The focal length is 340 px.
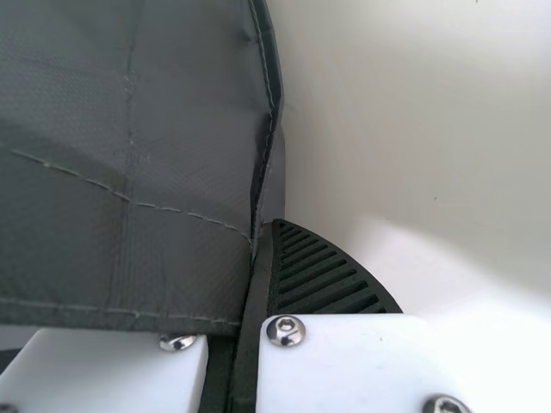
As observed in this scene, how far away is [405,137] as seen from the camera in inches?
5.63

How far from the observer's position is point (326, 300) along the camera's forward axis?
81 mm

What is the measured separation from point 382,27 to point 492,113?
0.217 ft

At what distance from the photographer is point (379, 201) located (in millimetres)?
148

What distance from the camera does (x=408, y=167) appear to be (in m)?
0.14

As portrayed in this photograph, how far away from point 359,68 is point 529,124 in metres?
0.08

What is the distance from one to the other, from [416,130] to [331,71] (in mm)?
58

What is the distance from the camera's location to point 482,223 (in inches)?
4.76

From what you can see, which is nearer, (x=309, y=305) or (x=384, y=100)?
(x=309, y=305)

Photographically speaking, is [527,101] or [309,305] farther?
[527,101]

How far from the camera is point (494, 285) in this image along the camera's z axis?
0.12 meters

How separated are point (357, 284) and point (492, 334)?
0.07 meters

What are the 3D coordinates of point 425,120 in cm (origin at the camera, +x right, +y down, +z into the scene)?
(6.2, -3.5, 13.8)

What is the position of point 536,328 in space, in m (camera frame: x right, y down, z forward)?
(0.084, 0.039, 0.108)

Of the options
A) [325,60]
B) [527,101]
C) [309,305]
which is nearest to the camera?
[309,305]

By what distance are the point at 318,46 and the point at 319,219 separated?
0.304 ft

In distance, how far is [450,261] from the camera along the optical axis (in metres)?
0.13

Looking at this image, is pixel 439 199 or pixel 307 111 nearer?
pixel 439 199

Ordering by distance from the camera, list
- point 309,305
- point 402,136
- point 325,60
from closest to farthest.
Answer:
point 309,305, point 402,136, point 325,60

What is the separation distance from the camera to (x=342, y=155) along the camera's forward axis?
0.16 meters

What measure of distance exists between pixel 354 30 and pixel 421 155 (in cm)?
7.5

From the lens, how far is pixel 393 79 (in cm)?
15.0

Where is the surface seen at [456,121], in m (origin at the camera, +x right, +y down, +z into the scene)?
(0.070, -0.033, 0.131)
